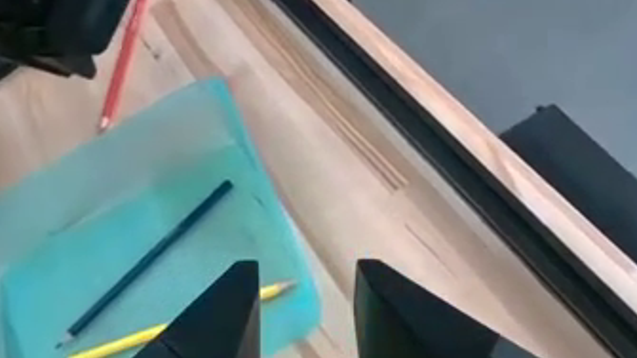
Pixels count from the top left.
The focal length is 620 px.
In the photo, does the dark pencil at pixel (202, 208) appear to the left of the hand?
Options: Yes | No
Yes
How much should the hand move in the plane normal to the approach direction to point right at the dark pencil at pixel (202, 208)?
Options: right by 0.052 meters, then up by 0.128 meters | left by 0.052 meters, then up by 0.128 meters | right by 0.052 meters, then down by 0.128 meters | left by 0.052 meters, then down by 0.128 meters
left by 0.052 meters, then down by 0.128 meters
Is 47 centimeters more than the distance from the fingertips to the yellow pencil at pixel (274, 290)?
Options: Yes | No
Yes
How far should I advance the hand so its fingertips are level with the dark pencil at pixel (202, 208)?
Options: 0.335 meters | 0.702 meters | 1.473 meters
0.335 meters
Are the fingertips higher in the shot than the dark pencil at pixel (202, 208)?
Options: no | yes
no
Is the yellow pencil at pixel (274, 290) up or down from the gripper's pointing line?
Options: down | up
down
